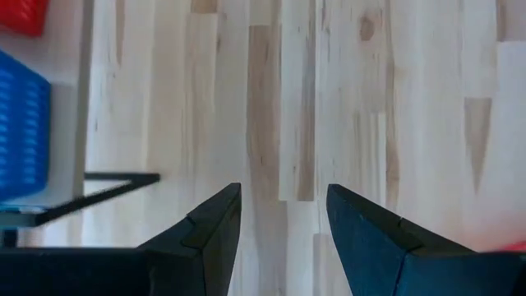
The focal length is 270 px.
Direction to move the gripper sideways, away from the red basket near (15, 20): right.
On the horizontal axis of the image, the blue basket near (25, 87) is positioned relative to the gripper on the left.
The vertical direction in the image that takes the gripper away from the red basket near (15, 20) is down.
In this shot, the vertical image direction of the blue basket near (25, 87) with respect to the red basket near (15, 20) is down.
